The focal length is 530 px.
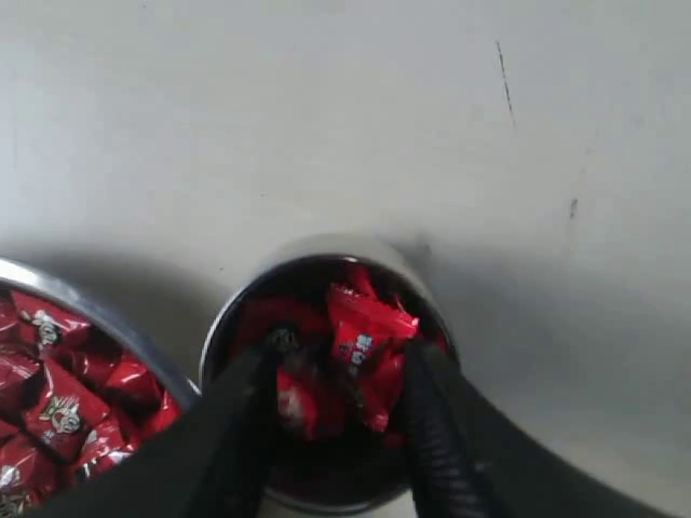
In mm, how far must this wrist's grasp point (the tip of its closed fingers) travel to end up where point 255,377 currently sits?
29

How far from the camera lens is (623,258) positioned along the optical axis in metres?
0.21

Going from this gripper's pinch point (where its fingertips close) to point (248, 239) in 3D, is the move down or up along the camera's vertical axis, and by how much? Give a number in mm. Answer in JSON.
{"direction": "up", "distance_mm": 31}

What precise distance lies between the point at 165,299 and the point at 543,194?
154mm

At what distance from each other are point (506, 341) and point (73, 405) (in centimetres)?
16.2

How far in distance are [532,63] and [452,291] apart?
93 mm

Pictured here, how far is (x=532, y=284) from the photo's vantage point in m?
0.21

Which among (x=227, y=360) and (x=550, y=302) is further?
(x=550, y=302)

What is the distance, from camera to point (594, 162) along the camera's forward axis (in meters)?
0.21

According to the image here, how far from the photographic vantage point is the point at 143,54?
0.21m

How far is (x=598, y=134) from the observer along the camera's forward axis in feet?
0.68

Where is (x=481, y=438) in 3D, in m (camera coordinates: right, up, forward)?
(0.020, -0.029, 0.078)

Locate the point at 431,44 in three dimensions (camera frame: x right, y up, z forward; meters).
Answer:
(0.034, 0.074, 0.207)

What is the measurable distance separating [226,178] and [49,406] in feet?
0.34

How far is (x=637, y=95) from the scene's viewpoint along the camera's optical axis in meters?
0.20

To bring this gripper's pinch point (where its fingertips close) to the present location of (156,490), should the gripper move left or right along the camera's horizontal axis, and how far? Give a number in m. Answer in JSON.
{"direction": "left", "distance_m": 0.022}

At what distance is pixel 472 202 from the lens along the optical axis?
20.8 cm

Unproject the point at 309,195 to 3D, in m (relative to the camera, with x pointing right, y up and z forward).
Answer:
(-0.014, 0.016, 0.210)

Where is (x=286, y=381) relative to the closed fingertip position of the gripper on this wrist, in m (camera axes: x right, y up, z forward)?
(-0.015, -0.008, 0.028)

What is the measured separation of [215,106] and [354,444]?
135 mm

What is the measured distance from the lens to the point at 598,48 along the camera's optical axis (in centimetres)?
20.5

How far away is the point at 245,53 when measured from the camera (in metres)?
0.21

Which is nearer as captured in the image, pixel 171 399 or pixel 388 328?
pixel 388 328

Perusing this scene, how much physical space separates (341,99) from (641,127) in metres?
0.12

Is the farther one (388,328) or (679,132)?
(679,132)
